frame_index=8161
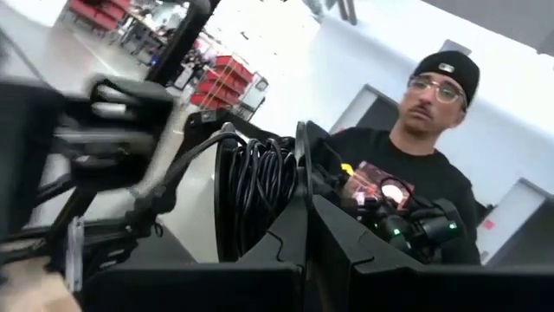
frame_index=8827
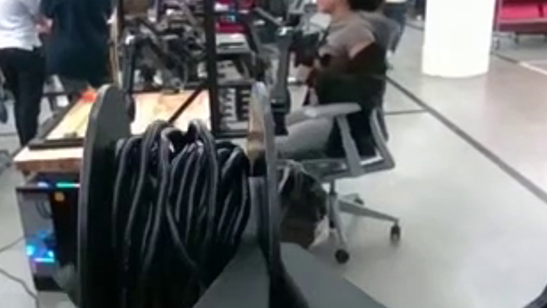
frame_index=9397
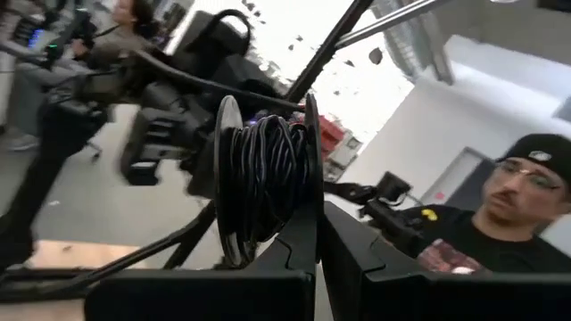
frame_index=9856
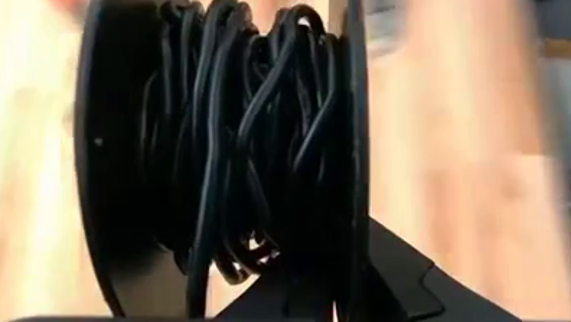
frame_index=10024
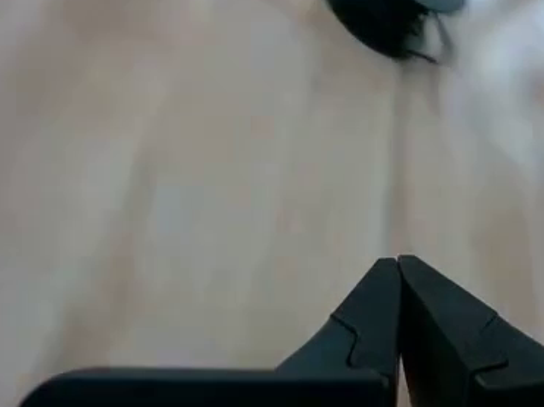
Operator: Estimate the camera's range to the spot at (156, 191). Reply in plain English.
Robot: The distance between the lens and the spot at (156, 191) is 0.5 feet.
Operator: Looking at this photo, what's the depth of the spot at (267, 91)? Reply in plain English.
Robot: The distance from the camera to the spot at (267, 91) is 0.6 feet.
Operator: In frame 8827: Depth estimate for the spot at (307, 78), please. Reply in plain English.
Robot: Along the camera's viewing axis, the spot at (307, 78) is 8.9 feet out.
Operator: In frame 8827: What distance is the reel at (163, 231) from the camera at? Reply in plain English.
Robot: The reel at (163, 231) is at a depth of 0.4 feet.
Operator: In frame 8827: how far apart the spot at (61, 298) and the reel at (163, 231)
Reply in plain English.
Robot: In the real scene, the spot at (61, 298) and the reel at (163, 231) are separated by 8.7 feet, point to point.
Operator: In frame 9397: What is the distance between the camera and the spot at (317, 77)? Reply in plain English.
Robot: The estimated depth of the spot at (317, 77) from the camera is 2.3 feet.
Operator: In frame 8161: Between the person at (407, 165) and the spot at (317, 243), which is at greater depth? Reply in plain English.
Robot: Looking at the person at (407, 165) and the spot at (317, 243), the one further back is the person at (407, 165).
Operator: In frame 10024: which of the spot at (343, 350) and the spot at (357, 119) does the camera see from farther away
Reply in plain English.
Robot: Of the spot at (343, 350) and the spot at (357, 119), the one farther from the camera is the spot at (357, 119).
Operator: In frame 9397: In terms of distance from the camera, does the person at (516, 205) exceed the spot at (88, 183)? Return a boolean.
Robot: false
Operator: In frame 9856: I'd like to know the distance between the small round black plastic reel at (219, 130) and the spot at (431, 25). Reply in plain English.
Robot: The small round black plastic reel at (219, 130) and the spot at (431, 25) are 1.8 feet apart.
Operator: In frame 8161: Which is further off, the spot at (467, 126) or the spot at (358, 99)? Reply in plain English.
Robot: Comparing the spot at (358, 99) and the spot at (467, 126), the more distant object is the spot at (358, 99).
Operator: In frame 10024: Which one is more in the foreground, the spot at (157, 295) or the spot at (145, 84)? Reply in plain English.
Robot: Depth-wise, of the spot at (157, 295) and the spot at (145, 84), the nearer is the spot at (157, 295).
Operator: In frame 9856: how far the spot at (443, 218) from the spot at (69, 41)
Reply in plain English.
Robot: distance from the spot at (443, 218) to the spot at (69, 41) is roughly 1.4 feet
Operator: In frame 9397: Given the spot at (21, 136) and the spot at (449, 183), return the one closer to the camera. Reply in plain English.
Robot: Of the two, the spot at (21, 136) and the spot at (449, 183), the one nearest the camera is the spot at (21, 136).
